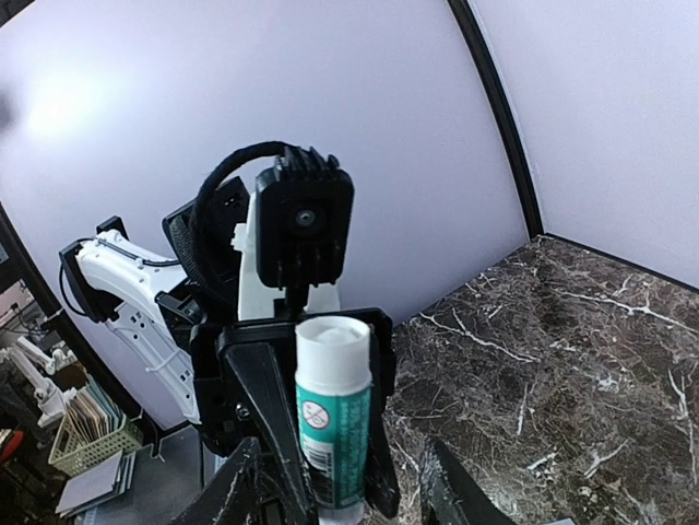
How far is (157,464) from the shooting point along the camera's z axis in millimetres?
637

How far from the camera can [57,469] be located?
2.133ft

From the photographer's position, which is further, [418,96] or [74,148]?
[418,96]

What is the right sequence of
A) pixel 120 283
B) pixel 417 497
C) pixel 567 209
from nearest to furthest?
pixel 120 283
pixel 417 497
pixel 567 209

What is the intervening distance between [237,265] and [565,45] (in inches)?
24.86

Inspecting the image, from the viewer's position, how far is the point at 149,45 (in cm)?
52.3

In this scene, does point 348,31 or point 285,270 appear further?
point 348,31

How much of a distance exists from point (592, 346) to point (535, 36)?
21.14 inches

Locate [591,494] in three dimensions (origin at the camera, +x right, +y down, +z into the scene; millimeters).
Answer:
(275, 252, 289)

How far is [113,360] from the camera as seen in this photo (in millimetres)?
655

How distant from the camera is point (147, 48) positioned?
52.4 cm

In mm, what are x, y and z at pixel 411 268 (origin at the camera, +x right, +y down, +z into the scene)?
(150, 11, 770)

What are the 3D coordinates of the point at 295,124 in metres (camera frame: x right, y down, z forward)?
(-0.078, -0.248, 0.634)

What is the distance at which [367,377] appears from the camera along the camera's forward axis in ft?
0.36

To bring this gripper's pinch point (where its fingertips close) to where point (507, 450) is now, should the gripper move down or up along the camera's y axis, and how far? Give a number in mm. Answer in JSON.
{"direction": "down", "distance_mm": 182}

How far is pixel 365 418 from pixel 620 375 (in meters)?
0.48

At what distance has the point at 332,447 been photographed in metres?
0.11

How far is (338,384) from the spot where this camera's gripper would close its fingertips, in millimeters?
20

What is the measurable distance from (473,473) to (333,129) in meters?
0.59

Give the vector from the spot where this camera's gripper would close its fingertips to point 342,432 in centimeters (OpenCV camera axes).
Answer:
(0.1, 0.0, 1.3)

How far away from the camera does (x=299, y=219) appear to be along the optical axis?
0.460ft

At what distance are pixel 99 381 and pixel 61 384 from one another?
1.901 feet

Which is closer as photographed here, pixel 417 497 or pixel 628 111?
pixel 417 497

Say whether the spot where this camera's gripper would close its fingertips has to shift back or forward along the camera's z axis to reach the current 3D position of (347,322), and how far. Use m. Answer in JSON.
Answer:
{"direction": "forward", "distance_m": 0.024}

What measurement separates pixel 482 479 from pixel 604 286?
1.321 ft

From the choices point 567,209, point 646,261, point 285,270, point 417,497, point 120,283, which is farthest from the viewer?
point 567,209

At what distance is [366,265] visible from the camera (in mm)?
742
